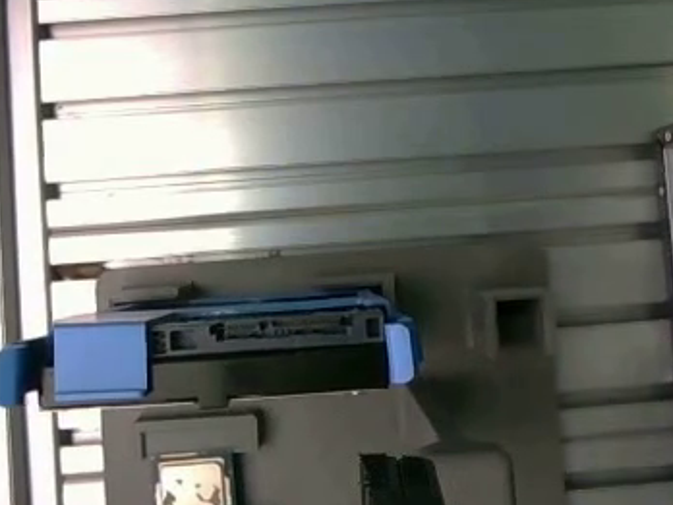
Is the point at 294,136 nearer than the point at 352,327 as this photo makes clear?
No

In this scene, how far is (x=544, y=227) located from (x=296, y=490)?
0.174 m

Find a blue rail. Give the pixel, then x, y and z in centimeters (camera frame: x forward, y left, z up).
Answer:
[95,356], at (21.6, 6.7, -2.9)

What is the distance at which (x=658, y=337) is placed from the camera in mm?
376

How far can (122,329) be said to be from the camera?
216mm

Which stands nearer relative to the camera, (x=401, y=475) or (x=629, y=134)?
(x=401, y=475)

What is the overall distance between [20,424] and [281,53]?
221 millimetres

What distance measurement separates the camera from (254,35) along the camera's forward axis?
37.3 cm

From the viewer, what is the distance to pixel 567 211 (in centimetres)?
37.6

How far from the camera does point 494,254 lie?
373mm

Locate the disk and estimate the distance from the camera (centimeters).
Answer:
[223, 347], 22.0 centimeters

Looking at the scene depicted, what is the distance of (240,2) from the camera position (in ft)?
1.224

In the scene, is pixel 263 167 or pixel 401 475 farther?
pixel 263 167

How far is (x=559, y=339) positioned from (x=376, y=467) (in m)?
0.245

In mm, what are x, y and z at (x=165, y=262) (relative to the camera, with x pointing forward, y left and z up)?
(378, 84, -4)

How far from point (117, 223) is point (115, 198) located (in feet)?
0.040

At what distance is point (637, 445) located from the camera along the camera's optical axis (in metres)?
0.378

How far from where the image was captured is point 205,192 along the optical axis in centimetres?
37.5

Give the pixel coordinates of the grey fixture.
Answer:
[455, 382]

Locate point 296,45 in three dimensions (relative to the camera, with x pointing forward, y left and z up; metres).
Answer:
(0.374, 0.020, 0.103)
